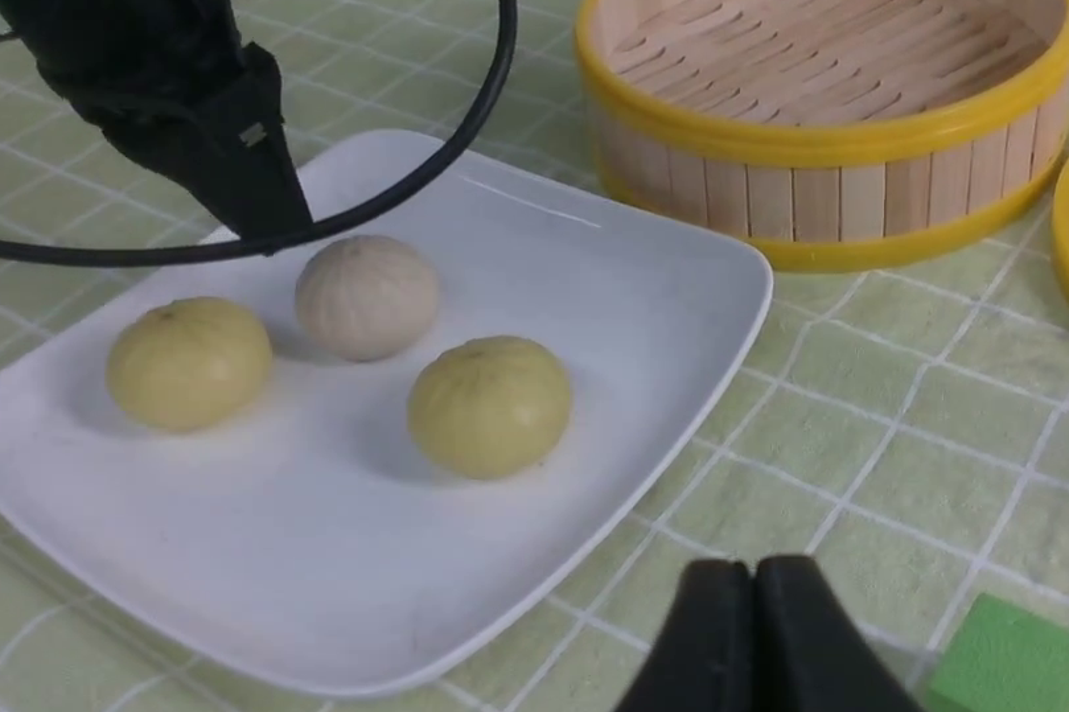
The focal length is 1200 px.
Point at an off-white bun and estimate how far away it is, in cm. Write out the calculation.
Position in the image: (366, 296)
Edges: (295, 298), (440, 298)
Size in pixels = 440 - 295 = 145 px
True size ≈ 5.2 cm
Depth = focal length · true size / size in pixels = 1200 · 5.2 / 145 = 43.0 cm
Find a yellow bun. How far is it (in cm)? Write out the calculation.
Position in the image: (190, 361)
Edges: (167, 306), (211, 426)
Size in pixels = √((211 - 167)² + (426 - 306)²) = 128 px
True size ≈ 4.5 cm
Depth = focal length · true size / size in pixels = 1200 · 4.5 / 128 = 42.2 cm
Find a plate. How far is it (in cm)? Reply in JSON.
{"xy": [568, 276], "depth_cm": 50.2}
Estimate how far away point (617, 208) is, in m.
0.50
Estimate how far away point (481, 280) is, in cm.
50.6
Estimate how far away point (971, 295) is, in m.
0.48
